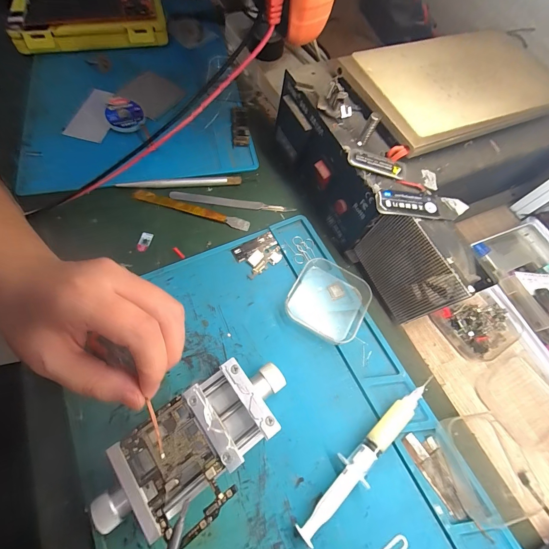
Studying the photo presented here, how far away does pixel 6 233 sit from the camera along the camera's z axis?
0.654 ft

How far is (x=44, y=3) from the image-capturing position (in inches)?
13.81

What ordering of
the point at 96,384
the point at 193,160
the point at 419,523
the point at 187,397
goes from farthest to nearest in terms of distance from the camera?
the point at 193,160 > the point at 419,523 > the point at 187,397 > the point at 96,384

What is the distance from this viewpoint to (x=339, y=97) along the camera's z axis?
227 mm

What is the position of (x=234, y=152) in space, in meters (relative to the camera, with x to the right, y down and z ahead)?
(-0.046, -0.138, 0.326)

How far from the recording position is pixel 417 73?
0.26 metres

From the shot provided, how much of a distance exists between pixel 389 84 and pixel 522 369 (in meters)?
0.27

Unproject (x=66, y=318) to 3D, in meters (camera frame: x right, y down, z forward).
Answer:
(-0.110, 0.023, 0.148)

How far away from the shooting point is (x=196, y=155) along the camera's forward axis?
0.32 meters

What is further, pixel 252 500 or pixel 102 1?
pixel 102 1

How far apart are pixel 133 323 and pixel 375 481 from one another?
0.20 m

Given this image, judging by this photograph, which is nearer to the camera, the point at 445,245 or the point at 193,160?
the point at 445,245

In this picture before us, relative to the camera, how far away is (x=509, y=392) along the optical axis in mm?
274

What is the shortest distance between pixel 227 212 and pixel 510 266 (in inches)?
11.60

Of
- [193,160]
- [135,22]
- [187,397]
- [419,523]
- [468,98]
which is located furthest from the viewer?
[135,22]

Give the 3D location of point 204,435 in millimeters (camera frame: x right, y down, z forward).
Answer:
(-46, 104, 194)

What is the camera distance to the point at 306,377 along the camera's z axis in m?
0.25

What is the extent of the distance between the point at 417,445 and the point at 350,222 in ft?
0.59

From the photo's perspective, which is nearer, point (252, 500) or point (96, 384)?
point (96, 384)

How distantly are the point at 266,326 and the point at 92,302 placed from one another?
5.63 inches

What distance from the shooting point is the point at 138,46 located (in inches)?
14.64

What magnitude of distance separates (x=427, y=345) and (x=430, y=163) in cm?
15.6

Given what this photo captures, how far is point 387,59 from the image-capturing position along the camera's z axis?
0.843 feet
